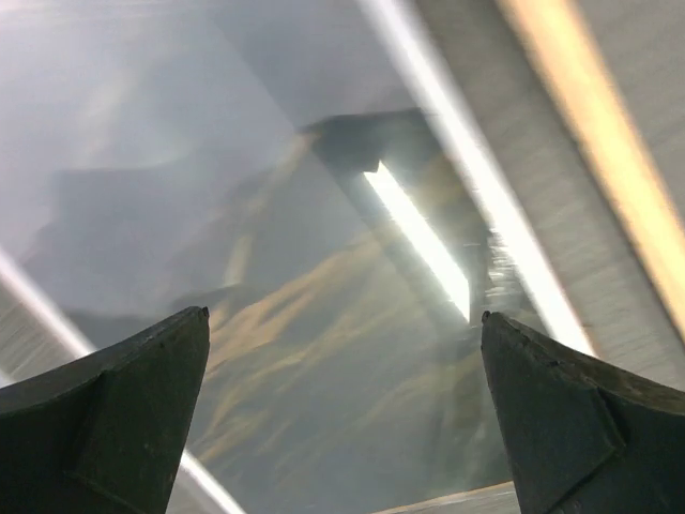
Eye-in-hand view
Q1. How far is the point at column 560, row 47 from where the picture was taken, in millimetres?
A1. Approx. 160 mm

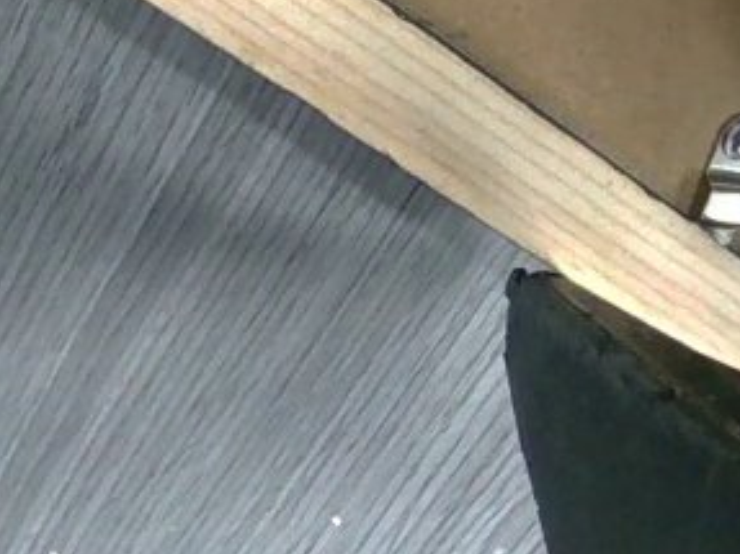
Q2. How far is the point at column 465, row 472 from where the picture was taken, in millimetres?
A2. Approx. 188 mm

